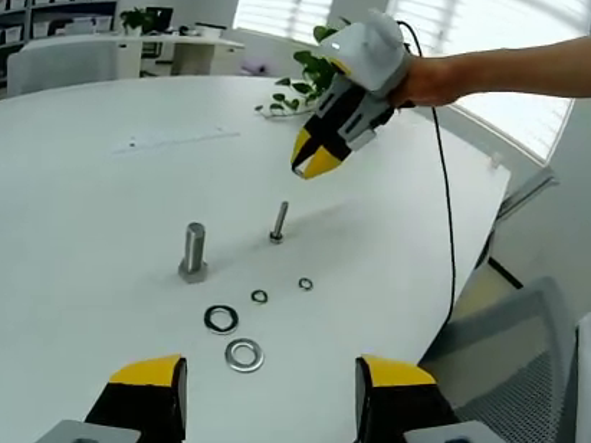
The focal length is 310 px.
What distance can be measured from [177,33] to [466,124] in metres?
3.613

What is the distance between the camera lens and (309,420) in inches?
8.81

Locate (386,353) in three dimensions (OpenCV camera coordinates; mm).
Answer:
(103, 144, 305)

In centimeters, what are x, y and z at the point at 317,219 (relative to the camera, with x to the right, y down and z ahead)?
(3.4, -0.3, 48.0)

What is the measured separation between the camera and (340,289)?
0.368 m

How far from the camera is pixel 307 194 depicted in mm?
534

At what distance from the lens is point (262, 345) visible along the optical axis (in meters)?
0.274

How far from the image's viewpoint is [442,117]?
235.3 centimetres

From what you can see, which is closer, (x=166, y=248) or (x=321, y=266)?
(x=166, y=248)

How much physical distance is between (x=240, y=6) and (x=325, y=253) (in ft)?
15.573

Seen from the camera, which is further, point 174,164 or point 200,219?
point 174,164

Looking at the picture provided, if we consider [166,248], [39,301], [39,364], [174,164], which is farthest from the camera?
[174,164]

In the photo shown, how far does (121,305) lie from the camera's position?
256 mm

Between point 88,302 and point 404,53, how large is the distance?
393mm

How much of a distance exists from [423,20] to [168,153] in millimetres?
2801

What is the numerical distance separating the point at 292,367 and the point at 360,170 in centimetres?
53.9

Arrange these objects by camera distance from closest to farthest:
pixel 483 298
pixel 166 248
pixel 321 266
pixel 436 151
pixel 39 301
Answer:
pixel 39 301, pixel 166 248, pixel 321 266, pixel 436 151, pixel 483 298

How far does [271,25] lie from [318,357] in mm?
4226

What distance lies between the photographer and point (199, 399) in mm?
212

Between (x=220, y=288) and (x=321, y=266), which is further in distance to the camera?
(x=321, y=266)

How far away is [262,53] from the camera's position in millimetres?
3629

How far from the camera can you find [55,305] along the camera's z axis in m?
0.223

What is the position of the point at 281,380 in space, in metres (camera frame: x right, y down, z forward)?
(-0.010, 0.144, 0.250)
